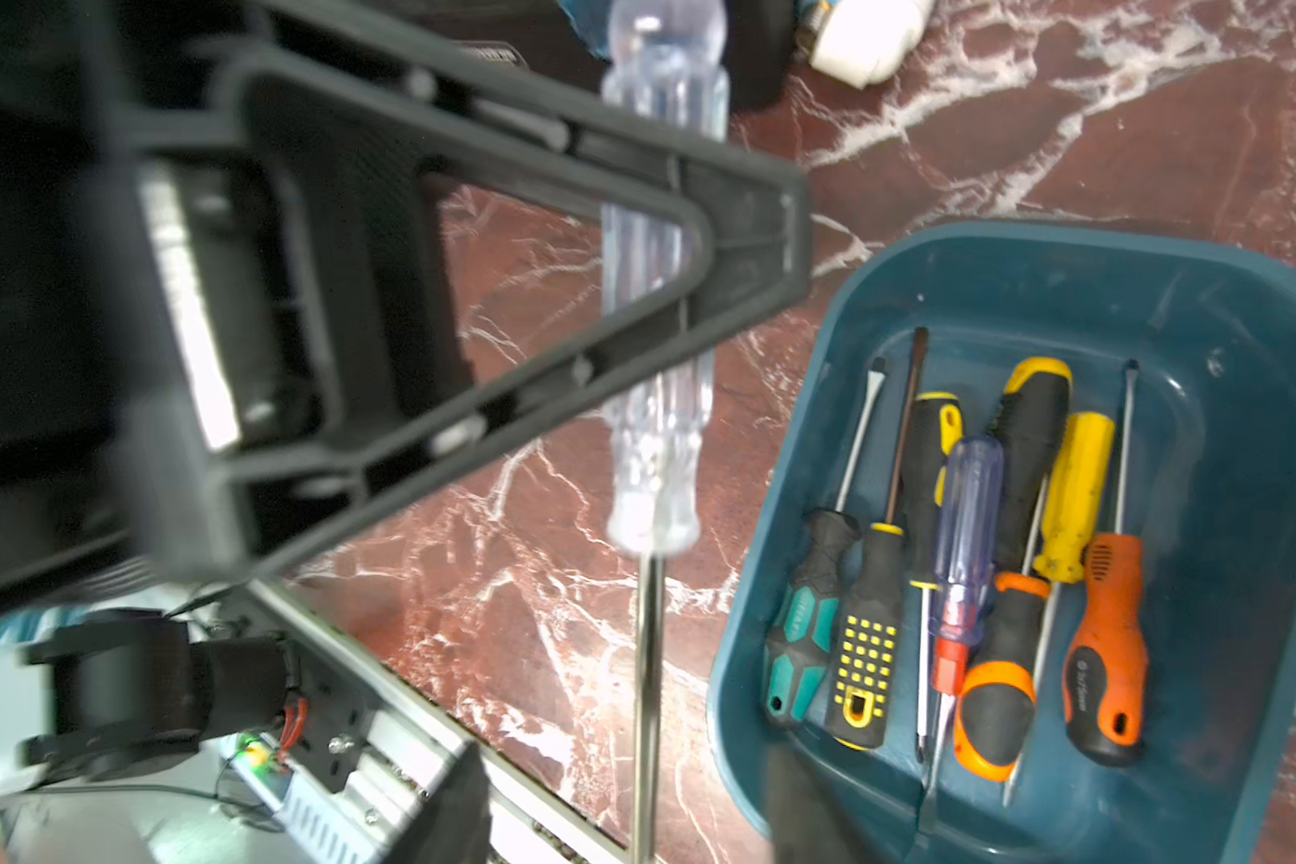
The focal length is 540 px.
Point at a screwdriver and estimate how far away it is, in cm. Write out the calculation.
Location: (1105, 660)
Edge pixels: (1098, 762), (1129, 363)
Size in pixels = sqrt((1129 - 1098)**2 + (762 - 363)**2) = 400 px
True size ~ 15.7 cm
Depth = focal length * true size / size in pixels = 540 * 15.7 / 400 = 21.2 cm
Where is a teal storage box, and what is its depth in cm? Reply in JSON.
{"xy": [1111, 862], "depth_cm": 20.8}
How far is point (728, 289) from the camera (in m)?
0.068
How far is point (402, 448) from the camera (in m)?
0.065
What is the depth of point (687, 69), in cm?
6.7
